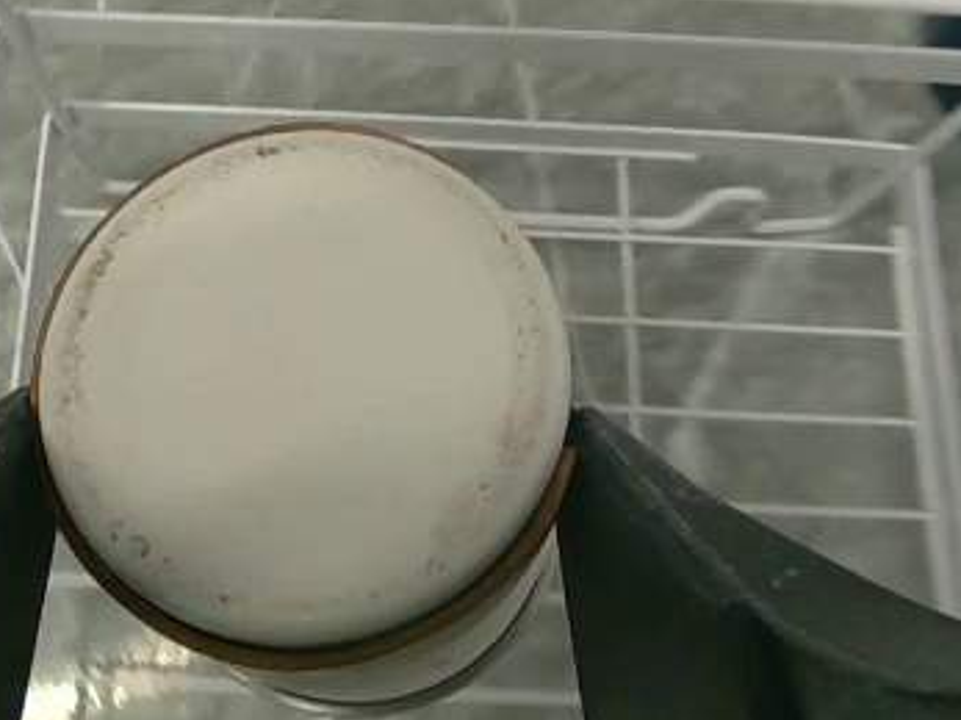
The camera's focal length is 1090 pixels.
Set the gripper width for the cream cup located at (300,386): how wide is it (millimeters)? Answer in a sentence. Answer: The cream cup located at (300,386) is approximately 68 mm in width.
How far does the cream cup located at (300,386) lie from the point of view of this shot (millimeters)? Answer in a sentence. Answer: Along the camera's viewing axis, the cream cup located at (300,386) is 131 mm out.
